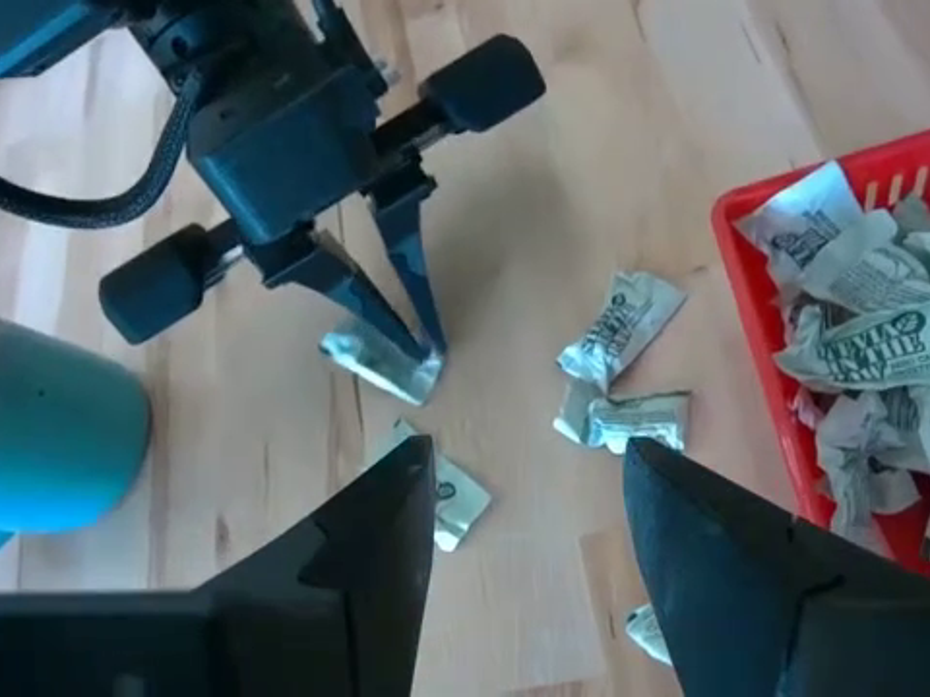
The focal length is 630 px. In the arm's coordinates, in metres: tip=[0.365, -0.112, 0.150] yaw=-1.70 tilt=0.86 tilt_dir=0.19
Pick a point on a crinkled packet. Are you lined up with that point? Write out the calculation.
Crinkled packet: at (919, 345)
Spot straight below the gripper: (635, 565)
Gap right in the picture ≈ 0.091 m
Gap up in the picture ≈ 0.048 m
Picture right, in the arm's axes = (cos(yaw), sin(yaw)) = (cos(-1.70), sin(-1.70)) = (-0.129, -0.992)
Picture up, in the arm's axes = (-sin(yaw), cos(yaw)) = (0.992, -0.129)
Move = gap right × picture right + gap up × picture up = 0.091 × (-0.129, -0.992) + 0.048 × (0.992, -0.129) = (0.036, -0.096) m
Target = tip + move = (0.365, -0.112) + (0.036, -0.096) = (0.401, -0.208) m
Length of the move = √(0.036² + (-0.096)²) = 0.103 m
Lined up (within 0.02 m)? 0.103 ≥ 0.02, so no
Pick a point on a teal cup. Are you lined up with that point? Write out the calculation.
Teal cup: at (0, 417)
Spot straight below the gripper: (635, 565)
Gap right in the picture ≈ -0.250 m
Gap up in the picture ≈ 0.062 m
Picture right, in the arm's axes = (cos(yaw), sin(yaw)) = (cos(-1.70), sin(-1.70)) = (-0.129, -0.992)
Picture up, in the arm's axes = (-sin(yaw), cos(yaw)) = (0.992, -0.129)
Move = gap right × picture right + gap up × picture up = -0.250 × (-0.129, -0.992) + 0.062 × (0.992, -0.129) = (0.094, 0.240) m
Target = tip + move = (0.365, -0.112) + (0.094, 0.240) = (0.459, 0.128) m
Length of the move = √(0.094² + 0.240²) = 0.258 m
Lined up (within 0.02 m)? 0.258 ≥ 0.02, so no
